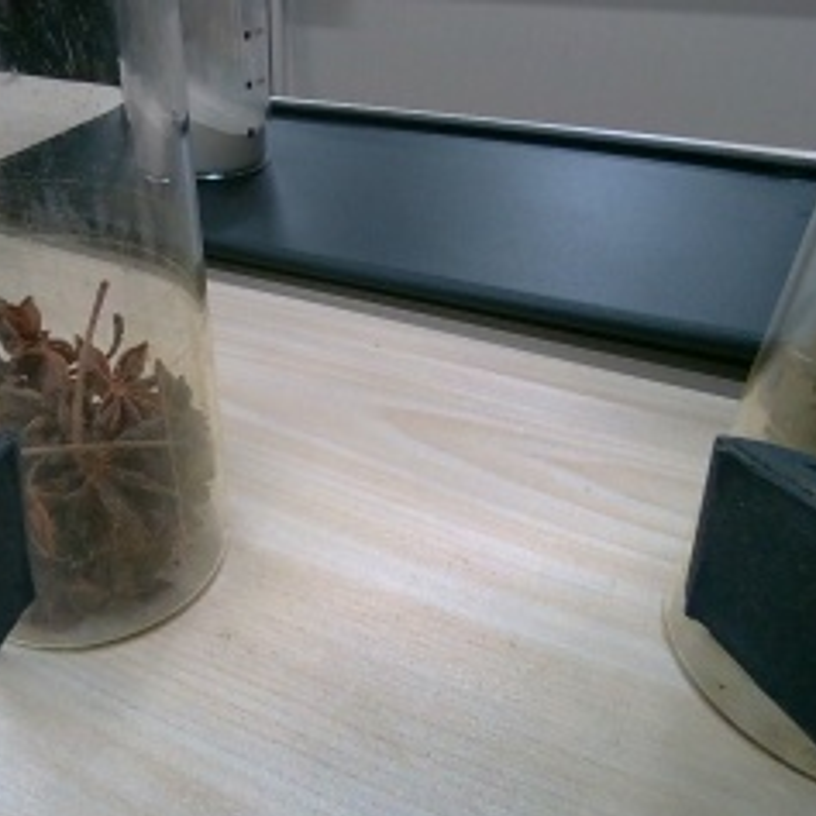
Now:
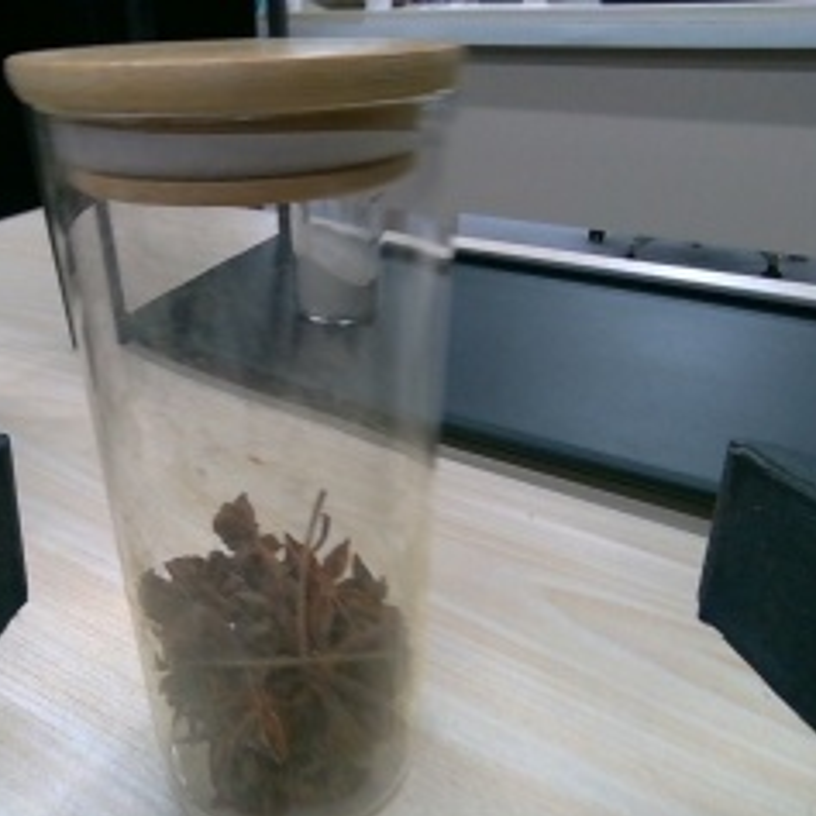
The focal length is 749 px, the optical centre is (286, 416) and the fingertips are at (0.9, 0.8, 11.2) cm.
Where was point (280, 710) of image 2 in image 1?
[50, 503]
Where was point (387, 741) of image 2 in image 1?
[183, 541]
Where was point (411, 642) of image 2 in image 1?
[208, 437]
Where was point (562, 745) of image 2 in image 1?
[379, 544]
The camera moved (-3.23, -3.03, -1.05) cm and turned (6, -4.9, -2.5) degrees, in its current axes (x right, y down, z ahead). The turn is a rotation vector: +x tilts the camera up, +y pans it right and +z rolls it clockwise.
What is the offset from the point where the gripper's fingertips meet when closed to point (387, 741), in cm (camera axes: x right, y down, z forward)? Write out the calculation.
Same point in image 1: (183, 541)
Lens distortion: small
Without the rotation = (183, 541) rotated by (-6, 4.9, 2.5) degrees = (239, 619)
Disparity in x = 239 - 387 = -148 px
Pixels from centre = 239 - 286 = -47 px
Depth = (focal length * move right - pixels from centre * move ahead) / disparity = (749 * (-3.23) - (-47) * (-1.05)) / (-148) = (-2419.27 - 49.35) / (-148) = -2468.62 / (-148) = 16.7 cm
Right of the camera = (x - centre x) * depth / focal length = (387 - 286) * 16.7 / 749 = 2.3 cm
Down from the camera = (y - centre y) * depth / focal length = (741 - 416) * 16.7 / 749 = 7.2 cm
From the fingertips = (right, down, depth) - fingertips = (2.3, 7.2, 16.7) - (0.9, 0.8, 11.2) = (1.4, 6.4, 5.5) cm
Would closing now pinch that exact spot? no
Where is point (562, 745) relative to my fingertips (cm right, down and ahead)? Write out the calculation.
Same point in image 1: (379, 544)
Lens distortion: small
Without the rotation = (379, 544) rotated by (-6, 4.9, 2.5) degrees = (440, 635)
Disparity in x = 440 - 562 = -122 px
Pixels from centre = 440 - 286 = 154 px
Depth = (focal length * move right - pixels from centre * move ahead) / disparity = (749 * (-3.23) - 154 * (-1.05)) / (-122) = (-2419.27 - (-161.7)) / (-122) = -2257.57 / (-122) = 18.5 cm
Right of the camera = (x - centre x) * depth / focal length = (562 - 286) * 18.5 / 749 = 6.8 cm
Down from the camera = (y - centre y) * depth / focal length = (745 - 416) * 18.5 / 749 = 8.1 cm
From the fingertips = (right, down, depth) - fingertips = (6.8, 8.1, 18.5) - (0.9, 0.8, 11.2) = (5.9, 7.3, 7.3) cm
Would closing now pinch that exact spot? no
